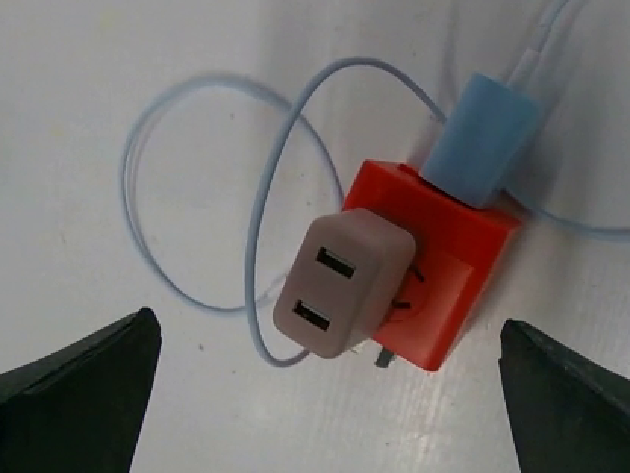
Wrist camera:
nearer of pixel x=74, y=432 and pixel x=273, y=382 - Pixel x=74, y=432
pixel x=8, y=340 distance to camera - 15 inches
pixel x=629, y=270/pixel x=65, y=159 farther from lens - Pixel x=65, y=159
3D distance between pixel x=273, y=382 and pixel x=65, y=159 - 7 inches
